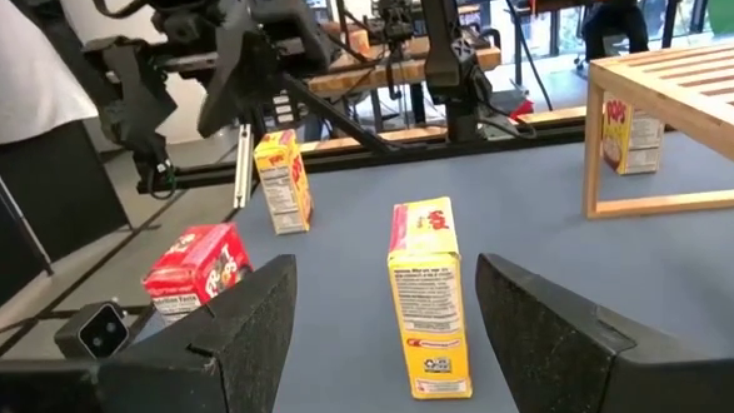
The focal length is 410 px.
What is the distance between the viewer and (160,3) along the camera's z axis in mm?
277

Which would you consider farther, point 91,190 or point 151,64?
point 91,190

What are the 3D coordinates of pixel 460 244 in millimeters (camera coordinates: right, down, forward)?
(106, 43, 461)

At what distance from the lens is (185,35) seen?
29.3 centimetres

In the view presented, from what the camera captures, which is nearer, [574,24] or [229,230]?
[229,230]

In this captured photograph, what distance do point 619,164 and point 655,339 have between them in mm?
558

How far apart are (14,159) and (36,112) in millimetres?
319

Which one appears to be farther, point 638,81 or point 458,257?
point 638,81

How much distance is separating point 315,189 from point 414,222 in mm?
423

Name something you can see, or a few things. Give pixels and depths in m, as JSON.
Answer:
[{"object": "mid-table yellow box", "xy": [429, 297], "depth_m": 0.245}]

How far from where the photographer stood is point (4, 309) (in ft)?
7.077

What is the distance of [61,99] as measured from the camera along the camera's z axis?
7.547 ft

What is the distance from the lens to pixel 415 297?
0.811ft

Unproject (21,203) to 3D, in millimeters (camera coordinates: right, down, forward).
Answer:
(-2041, -18, 2310)

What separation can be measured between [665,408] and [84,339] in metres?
0.424

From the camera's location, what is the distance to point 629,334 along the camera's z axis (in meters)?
0.065

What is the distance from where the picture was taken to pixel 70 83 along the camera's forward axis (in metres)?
2.336

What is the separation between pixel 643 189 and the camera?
49.3cm
